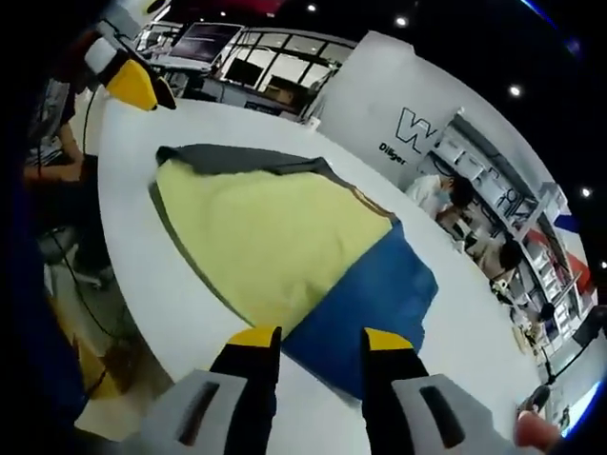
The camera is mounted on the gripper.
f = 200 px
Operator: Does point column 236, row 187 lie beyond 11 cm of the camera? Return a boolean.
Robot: True
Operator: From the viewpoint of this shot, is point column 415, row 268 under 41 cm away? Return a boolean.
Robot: True
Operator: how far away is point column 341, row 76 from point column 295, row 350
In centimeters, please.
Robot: 312.9 cm.
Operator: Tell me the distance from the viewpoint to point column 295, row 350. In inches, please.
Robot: 4.8 in.
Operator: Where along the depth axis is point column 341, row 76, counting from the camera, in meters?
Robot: 2.234 m.
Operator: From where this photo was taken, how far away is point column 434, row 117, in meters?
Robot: 2.000 m.
